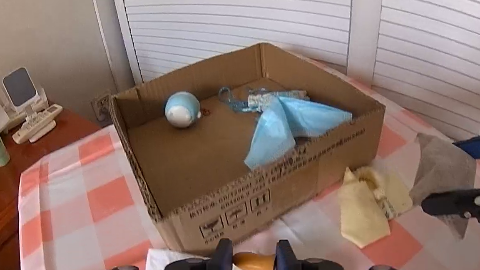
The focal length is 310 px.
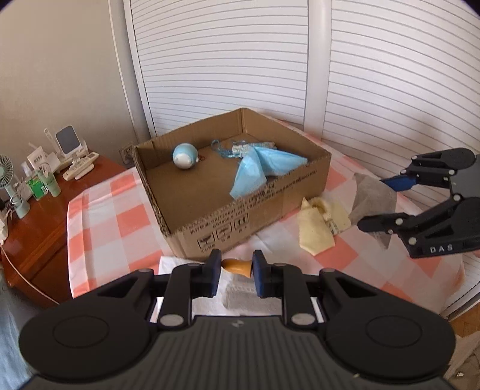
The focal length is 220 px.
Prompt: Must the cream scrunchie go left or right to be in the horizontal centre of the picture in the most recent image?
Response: left

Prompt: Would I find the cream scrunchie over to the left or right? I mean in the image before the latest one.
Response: right

